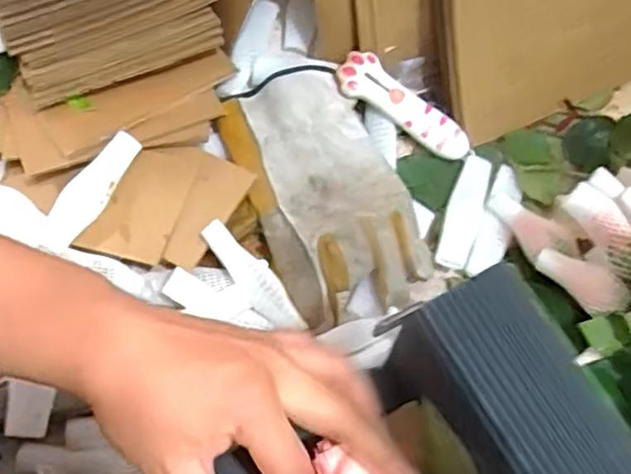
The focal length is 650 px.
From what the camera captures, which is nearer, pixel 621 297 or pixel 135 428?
pixel 135 428

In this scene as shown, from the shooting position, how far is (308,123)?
1.509 ft

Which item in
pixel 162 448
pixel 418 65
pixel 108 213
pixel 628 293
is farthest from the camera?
pixel 418 65

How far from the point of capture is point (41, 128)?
1.483ft

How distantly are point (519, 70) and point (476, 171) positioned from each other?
78mm

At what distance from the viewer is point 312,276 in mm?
418

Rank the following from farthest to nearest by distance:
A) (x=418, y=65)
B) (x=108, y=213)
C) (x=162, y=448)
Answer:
(x=418, y=65) → (x=108, y=213) → (x=162, y=448)

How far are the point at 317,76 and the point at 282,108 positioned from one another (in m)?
0.04

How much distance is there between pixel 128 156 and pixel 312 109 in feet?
0.43

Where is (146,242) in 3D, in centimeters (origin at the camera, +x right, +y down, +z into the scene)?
(-11.0, 0.4, 42.3)

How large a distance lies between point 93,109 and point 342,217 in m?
0.19

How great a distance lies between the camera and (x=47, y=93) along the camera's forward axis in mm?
452

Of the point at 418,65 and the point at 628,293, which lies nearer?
the point at 628,293

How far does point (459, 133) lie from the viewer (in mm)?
478

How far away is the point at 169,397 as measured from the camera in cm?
25.7

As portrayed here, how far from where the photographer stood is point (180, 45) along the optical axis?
18.70 inches

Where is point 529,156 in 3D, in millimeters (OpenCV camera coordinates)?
(156, -59, 472)

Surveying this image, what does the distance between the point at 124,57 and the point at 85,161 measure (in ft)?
0.28

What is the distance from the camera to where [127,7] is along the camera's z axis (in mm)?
475

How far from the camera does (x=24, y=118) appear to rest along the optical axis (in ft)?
1.50

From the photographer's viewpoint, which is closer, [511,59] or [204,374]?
[204,374]

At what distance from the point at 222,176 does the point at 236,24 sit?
120 millimetres

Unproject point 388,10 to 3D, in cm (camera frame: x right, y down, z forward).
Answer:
(5.3, -16.3, 46.8)
